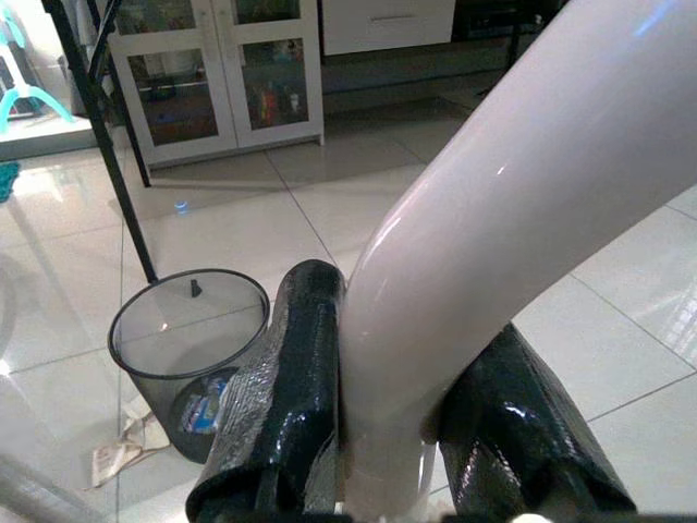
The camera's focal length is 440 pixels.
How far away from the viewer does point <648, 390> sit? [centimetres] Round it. About 78 cm.
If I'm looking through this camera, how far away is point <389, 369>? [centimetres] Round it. About 6 cm.
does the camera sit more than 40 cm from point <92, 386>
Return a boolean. True
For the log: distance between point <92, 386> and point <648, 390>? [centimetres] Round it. About 103 cm.
